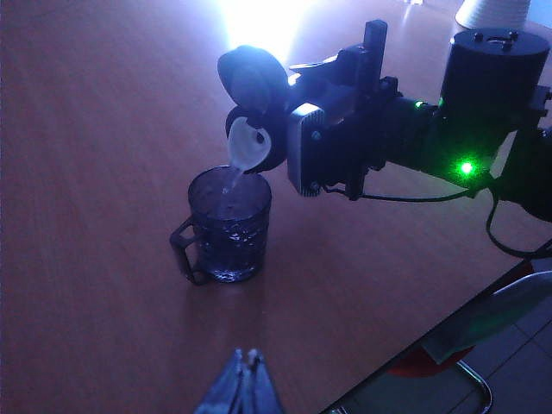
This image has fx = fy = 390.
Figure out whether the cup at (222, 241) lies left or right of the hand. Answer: left
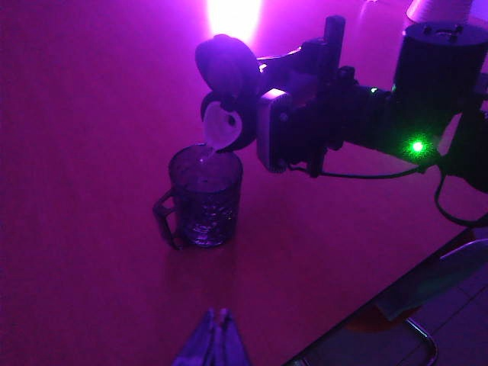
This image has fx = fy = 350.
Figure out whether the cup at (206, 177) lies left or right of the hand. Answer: left
